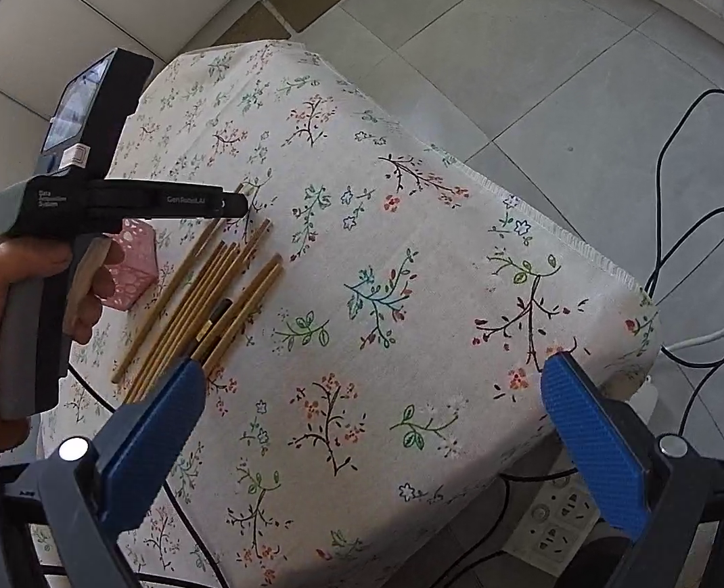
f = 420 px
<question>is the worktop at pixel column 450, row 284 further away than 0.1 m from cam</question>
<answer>yep</answer>
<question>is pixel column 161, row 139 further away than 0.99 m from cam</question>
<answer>nope</answer>
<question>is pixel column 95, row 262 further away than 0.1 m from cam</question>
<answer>yep</answer>
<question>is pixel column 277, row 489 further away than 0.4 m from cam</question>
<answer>nope</answer>
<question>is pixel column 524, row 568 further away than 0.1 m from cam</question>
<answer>yep</answer>
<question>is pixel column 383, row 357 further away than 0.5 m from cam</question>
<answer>nope</answer>
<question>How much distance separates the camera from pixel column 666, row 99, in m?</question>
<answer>0.370 m</answer>
